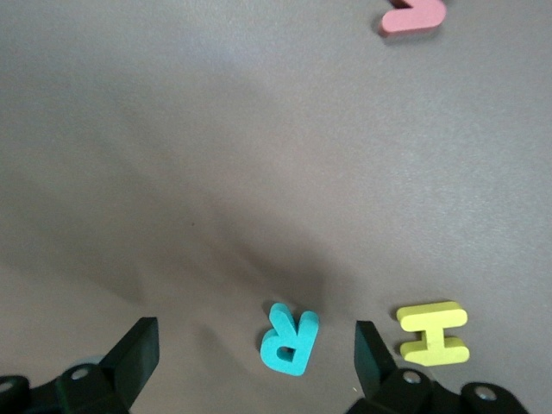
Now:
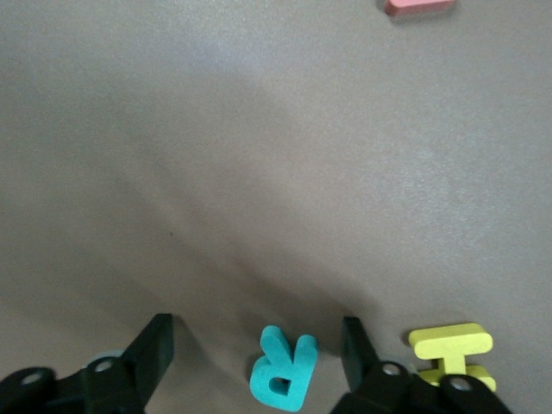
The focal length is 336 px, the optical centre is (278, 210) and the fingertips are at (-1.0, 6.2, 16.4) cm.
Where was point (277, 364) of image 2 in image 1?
[284, 335]
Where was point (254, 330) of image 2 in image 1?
[263, 306]
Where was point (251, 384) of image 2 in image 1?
[261, 352]
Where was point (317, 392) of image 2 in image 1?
[318, 359]
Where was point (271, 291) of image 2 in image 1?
[277, 272]
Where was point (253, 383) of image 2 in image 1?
[263, 351]
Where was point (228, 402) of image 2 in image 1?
[239, 367]
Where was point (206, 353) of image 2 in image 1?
[217, 323]
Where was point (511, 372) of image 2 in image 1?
[483, 342]
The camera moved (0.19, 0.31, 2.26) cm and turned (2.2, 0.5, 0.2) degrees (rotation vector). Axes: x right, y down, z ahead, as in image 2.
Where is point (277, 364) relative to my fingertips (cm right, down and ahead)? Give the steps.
Match in image 1: (284, 335)
Lens distortion: small
Corrected for the turn = (284, 335) rotated by (-2.2, -0.5, -0.2) degrees = (282, 350)
Shift in y = 350 − 364 = -14 px
Pixels from centre = 350 − 210 = 140 px
Depth = (focal length × move down − pixels from centre × move ahead) / shift = (336 × 0.31 − 140 × 2.26) / (-14) = (104.16 − 316.4) / (-14) = -212.24 / (-14) = 15.2 cm
Right of the camera = (x − centre x) × depth / focal length = (277 − 278) × 15.2 / 336 = 0.0 cm
Down from the camera = (y − centre y) × depth / focal length = (364 − 210) × 15.2 / 336 = 7.0 cm
Offset = (right, down, depth) − fingertips = (0.0, 7.0, 15.2) − (-1.0, 6.2, 16.4) = (1.0, 0.8, -1.2) cm
Would the fingertips close on that exact spot? yes
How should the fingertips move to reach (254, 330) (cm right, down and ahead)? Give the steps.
Match in image 1: (263, 306)
Lens distortion: small
Corrected for the turn = (263, 306) rotated by (-2.2, -0.5, -0.2) degrees = (260, 320)
Shift in y = 320 − 330 = -10 px
Pixels from centre = 320 − 210 = 110 px
Depth = (focal length × move down − pixels from centre × move ahead) / shift = (336 × 0.31 − 110 × 2.26) / (-10) = (104.16 − 248.6) / (-10) = -144.44 / (-10) = 14.4 cm
Right of the camera = (x − centre x) × depth / focal length = (254 − 278) × 14.4 / 336 = -1.0 cm
Down from the camera = (y − centre y) × depth / focal length = (330 − 210) × 14.4 / 336 = 5.1 cm
Offset = (right, down, depth) − fingertips = (-1.0, 5.1, 14.4) − (-1.0, 6.2, 16.4) = (0.0, -1.1, -2.0) cm
Would the fingertips close on that exact spot? maybe
